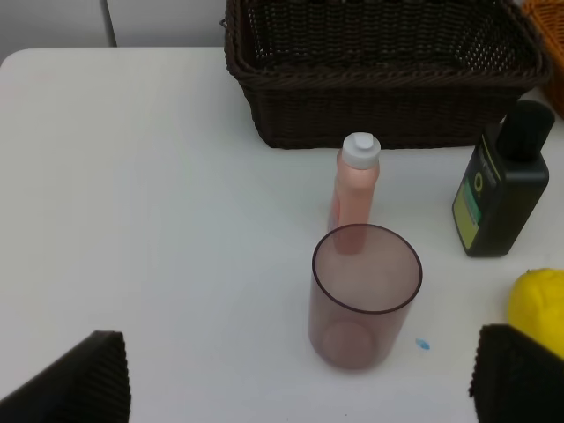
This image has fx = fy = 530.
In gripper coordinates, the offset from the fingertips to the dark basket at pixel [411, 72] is 11 cm right, 0 cm up and 39 cm forward.
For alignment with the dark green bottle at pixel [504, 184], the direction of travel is right.
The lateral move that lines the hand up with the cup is 5 cm right.
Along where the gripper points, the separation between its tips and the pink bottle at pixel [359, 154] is 27 cm.
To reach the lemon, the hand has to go right.
